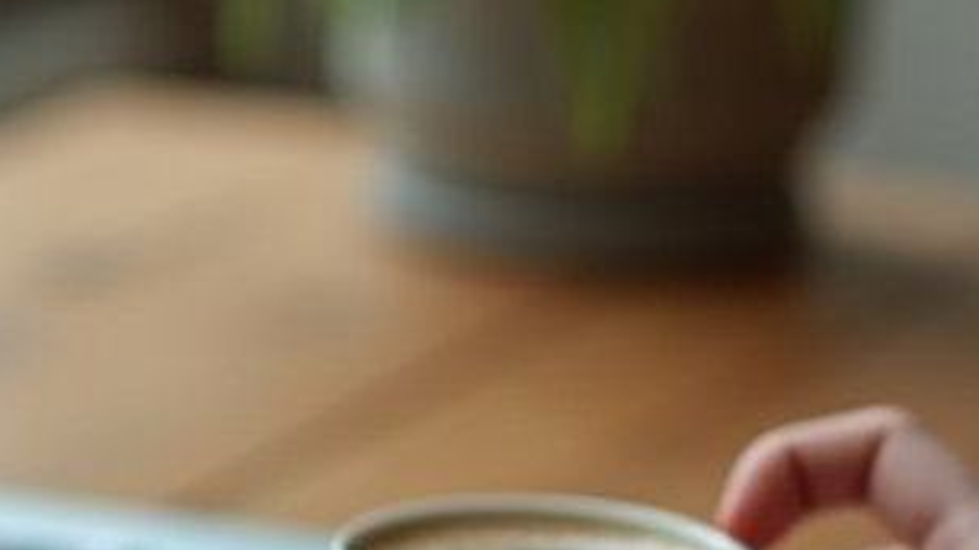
the gray pot z distance from camera: 1.5 m.
which nearer the point at (x=903, y=500) or the point at (x=334, y=385): The point at (x=903, y=500).
depth at the point at (x=724, y=314): 1.5 m.
